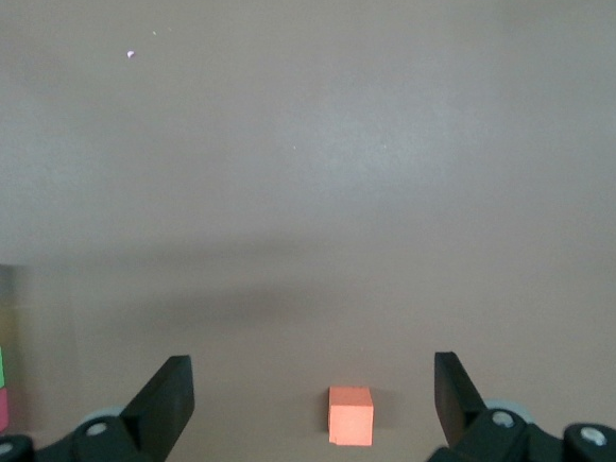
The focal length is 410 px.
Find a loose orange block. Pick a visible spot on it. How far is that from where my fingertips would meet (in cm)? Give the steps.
Where the fingertips would meet: at (315, 358), depth ≈ 16.4 cm
Loose orange block: at (351, 415), depth ≈ 59.0 cm
Forward = object depth - fingertip depth = 59.0 - 16.4 = 42.6 cm
Right of the fingertips ≈ 2.3 cm
Down from the fingertips ≈ 23.9 cm
Total distance = sqrt(forward^2 + right^2 + down^2) = sqrt(42.6^2 + 2.3^2 + 23.9^2) = 48.9 cm
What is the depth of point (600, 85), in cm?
64.1
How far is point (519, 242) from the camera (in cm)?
64.8
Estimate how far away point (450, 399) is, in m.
0.129
